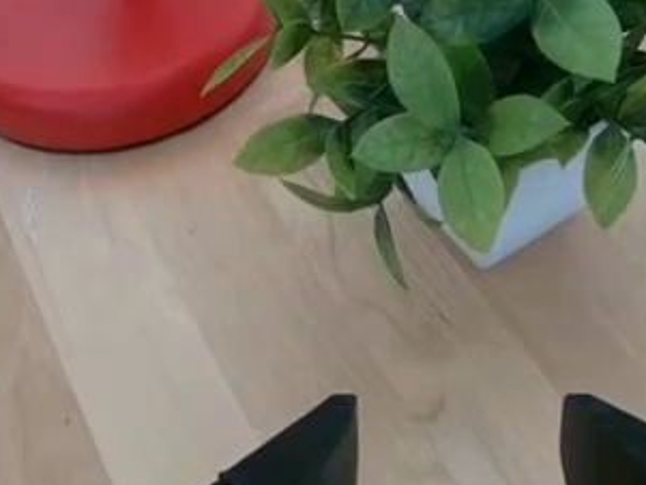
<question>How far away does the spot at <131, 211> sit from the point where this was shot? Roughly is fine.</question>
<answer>Around 11 in</answer>
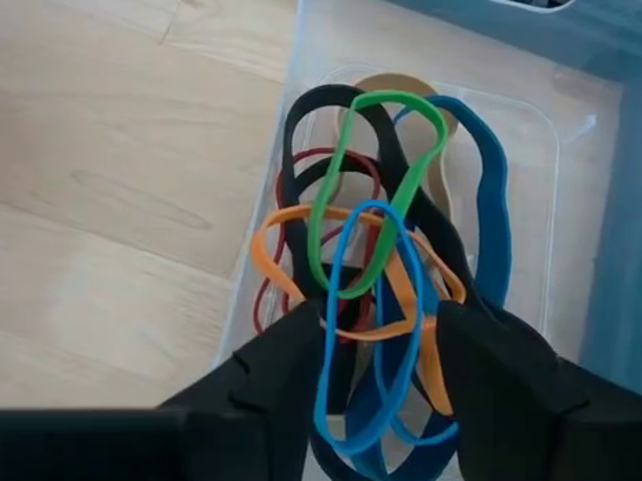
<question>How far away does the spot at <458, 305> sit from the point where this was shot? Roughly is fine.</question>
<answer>Around 4 in</answer>
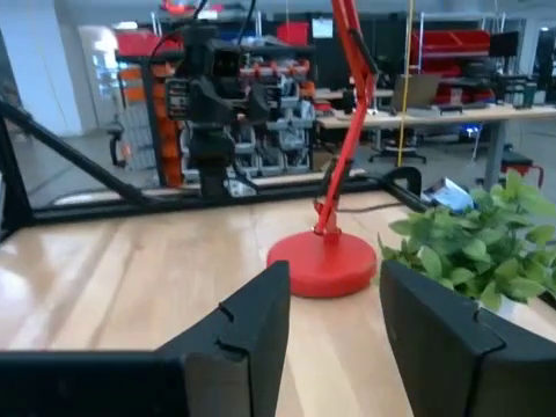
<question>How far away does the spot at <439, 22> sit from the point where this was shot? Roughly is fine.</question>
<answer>Around 179 in</answer>
